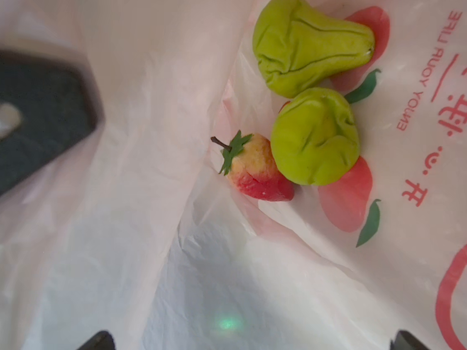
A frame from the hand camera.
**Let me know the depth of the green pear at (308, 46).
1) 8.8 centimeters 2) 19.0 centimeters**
2

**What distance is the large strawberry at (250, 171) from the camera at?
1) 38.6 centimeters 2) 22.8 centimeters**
2

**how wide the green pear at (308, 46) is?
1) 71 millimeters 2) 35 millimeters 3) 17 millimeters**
1

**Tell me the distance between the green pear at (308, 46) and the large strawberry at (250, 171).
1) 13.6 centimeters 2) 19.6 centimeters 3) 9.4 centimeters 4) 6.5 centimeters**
3

